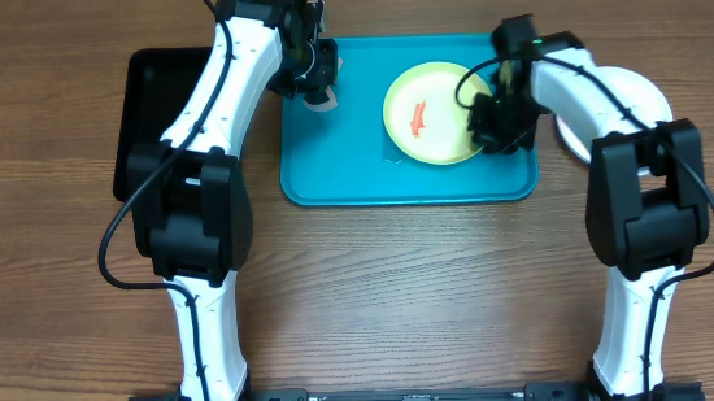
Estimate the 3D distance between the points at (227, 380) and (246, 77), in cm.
33.1
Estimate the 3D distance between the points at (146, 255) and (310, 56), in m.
0.344
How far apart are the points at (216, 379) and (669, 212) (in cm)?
48.7
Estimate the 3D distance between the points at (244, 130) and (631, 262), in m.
0.385
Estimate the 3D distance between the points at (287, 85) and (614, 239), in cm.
47.3
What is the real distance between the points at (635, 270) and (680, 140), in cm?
12.6
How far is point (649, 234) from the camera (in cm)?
53.4
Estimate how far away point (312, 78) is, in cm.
80.5
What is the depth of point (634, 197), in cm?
52.6
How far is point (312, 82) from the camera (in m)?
0.804
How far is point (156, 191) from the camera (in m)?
0.511
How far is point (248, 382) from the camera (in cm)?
70.2
